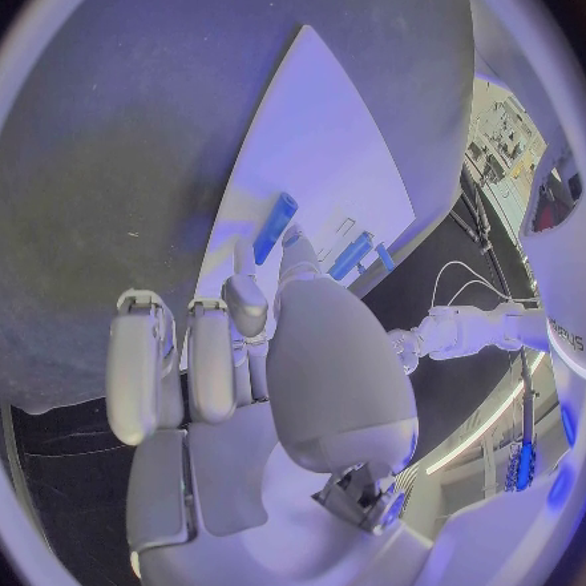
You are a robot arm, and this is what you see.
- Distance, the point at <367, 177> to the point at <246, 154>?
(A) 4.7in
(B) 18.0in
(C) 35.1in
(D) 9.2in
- A
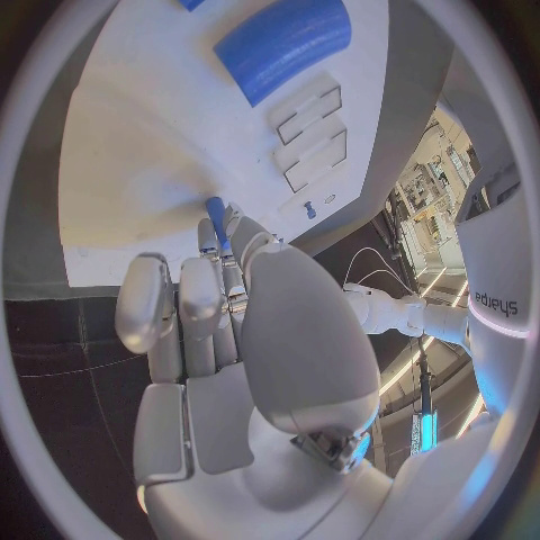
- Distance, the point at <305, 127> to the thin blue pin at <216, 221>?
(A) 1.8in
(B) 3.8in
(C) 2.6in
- B
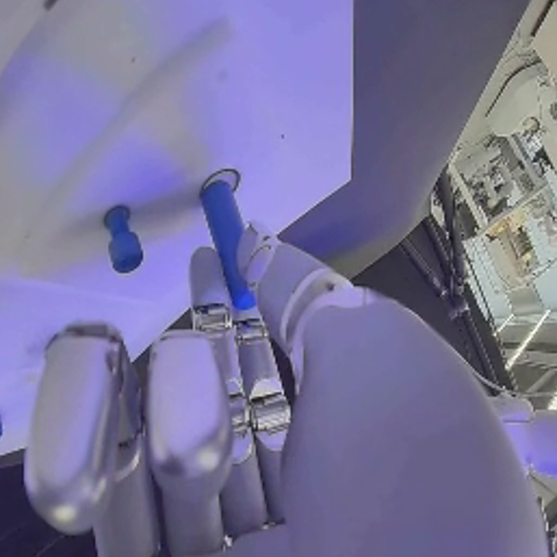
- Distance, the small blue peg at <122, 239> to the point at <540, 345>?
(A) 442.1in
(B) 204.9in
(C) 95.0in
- B
